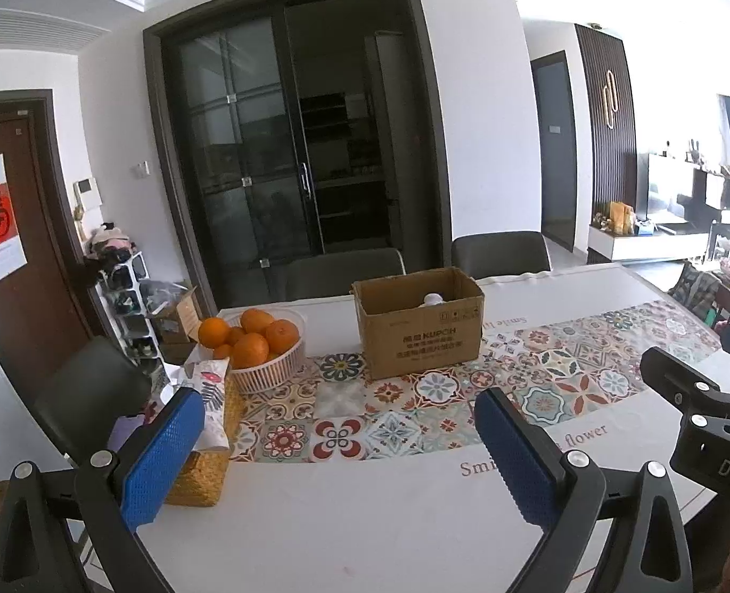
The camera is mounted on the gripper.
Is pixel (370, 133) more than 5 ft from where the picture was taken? yes
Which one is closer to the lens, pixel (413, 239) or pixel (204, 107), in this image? pixel (204, 107)
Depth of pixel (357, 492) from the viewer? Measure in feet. 1.4 ft
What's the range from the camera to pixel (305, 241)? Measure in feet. 6.2 ft
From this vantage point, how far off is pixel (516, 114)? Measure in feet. 4.9 ft
